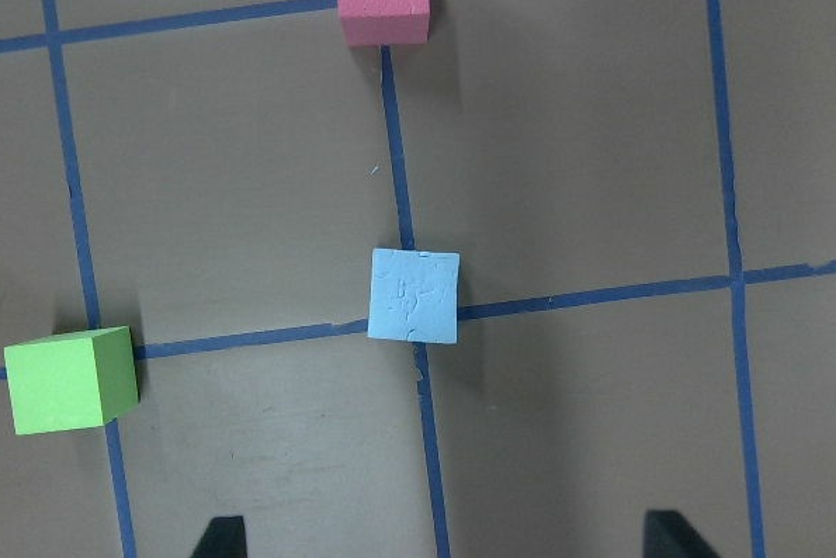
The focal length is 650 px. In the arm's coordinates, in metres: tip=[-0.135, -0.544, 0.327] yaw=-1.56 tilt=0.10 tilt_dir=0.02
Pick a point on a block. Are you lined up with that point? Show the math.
Block: pixel (72, 381)
Going straight down, the gripper lands at: (411, 363)
Offset right in the image ≈ -0.226 m
Offset up in the image ≈ 0.000 m
Image right, in the arm's axes = (cos(yaw), sin(yaw)) = (cos(-1.56), sin(-1.56)) = (0.011, -1.000)
Image up, in the arm's axes = (-sin(yaw), cos(yaw)) = (1.000, 0.011)
Move = offset right × image right + offset up × image up = -0.226 × (0.011, -1.000) + 0.000 × (1.000, 0.011) = (-0.002, 0.226) m
Goal = tip + move = (-0.135, -0.544) + (-0.002, 0.226) = (-0.137, -0.318) m
Length of the move = √((-0.002)² + 0.226²) = 0.226 m
Lined up (within 0.02 m)? 0.226 ≥ 0.02, so no
